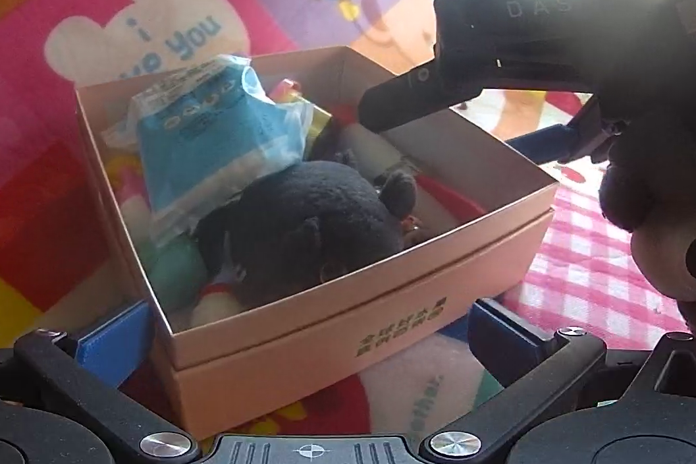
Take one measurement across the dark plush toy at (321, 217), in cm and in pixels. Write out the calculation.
Real size ≈ 10.1 cm
Opposite edges: (206, 263), (413, 182)
Size in the image = √((413 - 206)² + (263 - 182)²) = 222 px
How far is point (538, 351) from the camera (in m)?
0.097
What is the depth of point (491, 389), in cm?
20.3
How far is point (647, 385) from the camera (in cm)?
6.5
